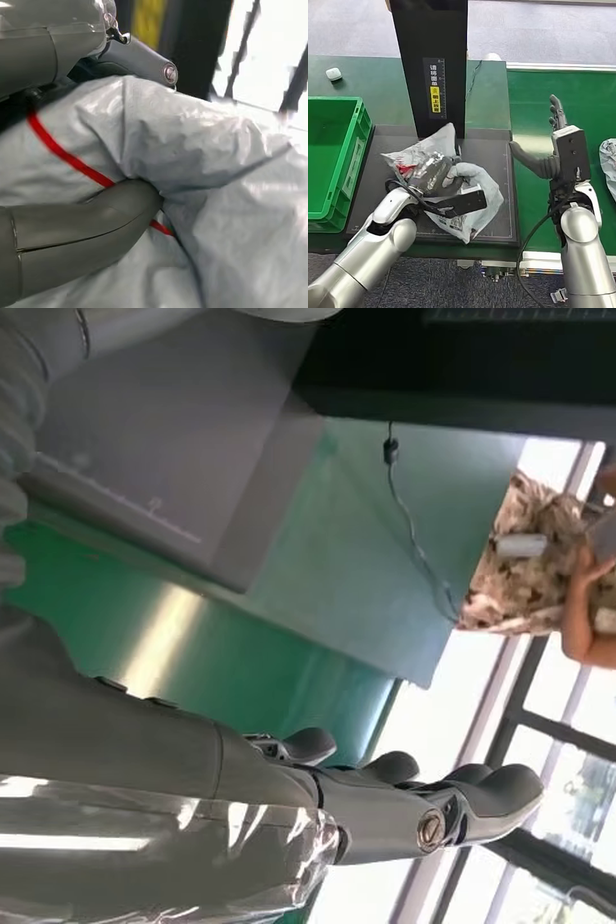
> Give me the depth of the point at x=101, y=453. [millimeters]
288
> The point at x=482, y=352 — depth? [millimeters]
270
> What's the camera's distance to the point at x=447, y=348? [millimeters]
284
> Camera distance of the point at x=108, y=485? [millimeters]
294
